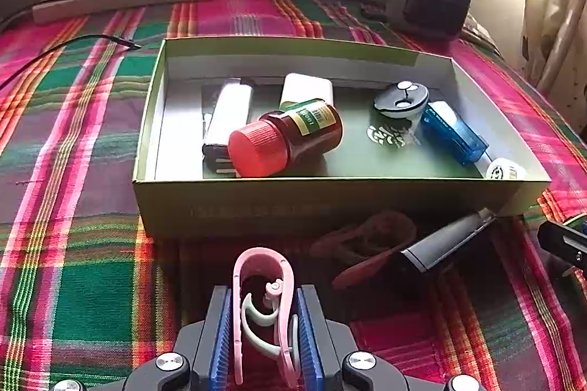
Trimming the image upward from its lower edge, which of the pink U-shaped clip or the red-capped bottle at (296,133) is the last to be trimmed off?
[a] the pink U-shaped clip
[b] the red-capped bottle
Answer:
b
In a left-to-right mirrored copy of this picture, which half holds the part of the plaid cloth at (4,270): left or right?
[a] left
[b] right
Answer:
b
